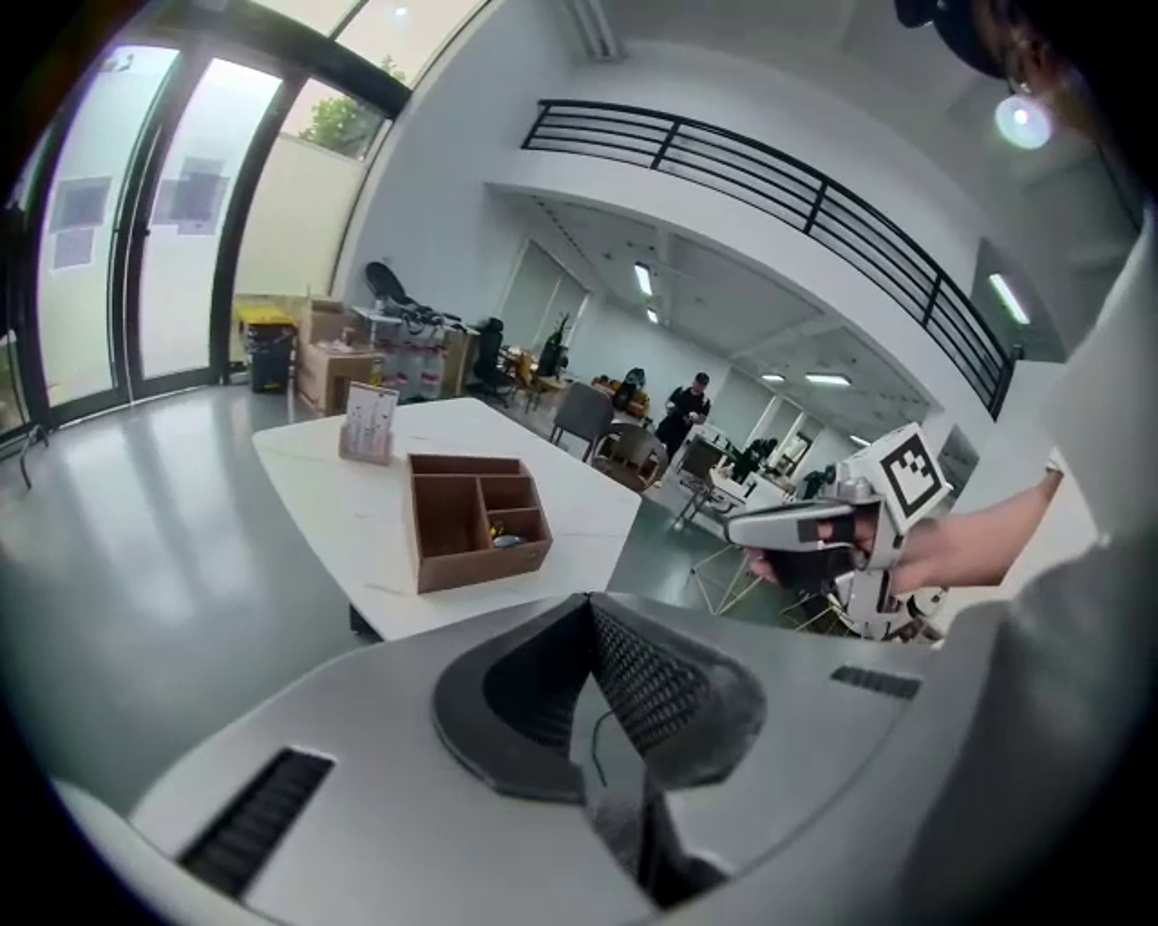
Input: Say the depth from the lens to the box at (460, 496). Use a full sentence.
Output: The box at (460, 496) has a depth from the camera of 39.0 cm.
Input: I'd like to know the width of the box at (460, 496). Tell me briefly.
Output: Measured across, the box at (460, 496) comes to 20.3 cm.
